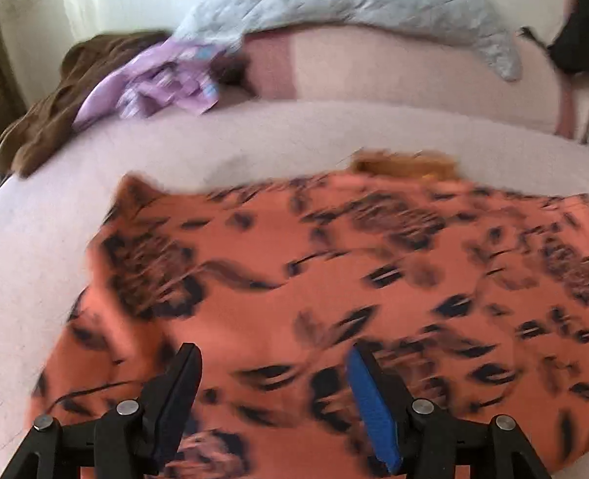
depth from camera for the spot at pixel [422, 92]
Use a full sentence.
The spot at pixel [422, 92] is at a depth of 17.0 inches.
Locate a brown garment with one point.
[44, 121]
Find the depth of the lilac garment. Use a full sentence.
The distance from the camera to the lilac garment comes out to 14.9 inches.
